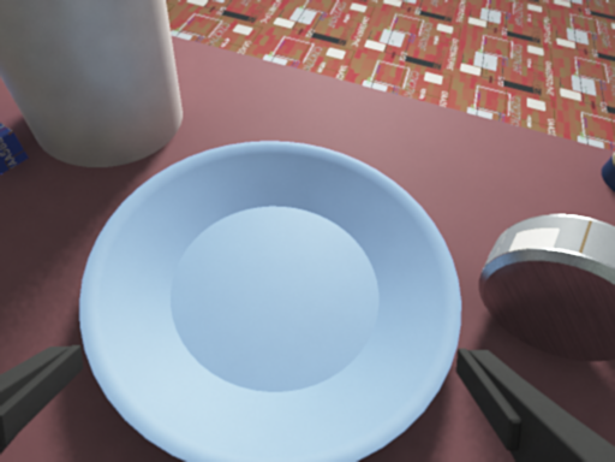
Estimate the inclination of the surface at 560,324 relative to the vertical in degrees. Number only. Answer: 0
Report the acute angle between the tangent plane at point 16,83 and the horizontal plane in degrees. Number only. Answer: 88
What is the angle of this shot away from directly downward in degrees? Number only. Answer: 36
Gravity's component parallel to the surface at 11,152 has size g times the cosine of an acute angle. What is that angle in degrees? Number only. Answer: 0
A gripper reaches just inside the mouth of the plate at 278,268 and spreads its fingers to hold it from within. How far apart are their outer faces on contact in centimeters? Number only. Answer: 20.5
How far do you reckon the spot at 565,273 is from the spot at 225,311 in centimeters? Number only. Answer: 18.2
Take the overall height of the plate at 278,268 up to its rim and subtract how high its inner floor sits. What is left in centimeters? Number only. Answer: 2.1
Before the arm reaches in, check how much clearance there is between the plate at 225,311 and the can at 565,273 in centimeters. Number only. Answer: 1.1
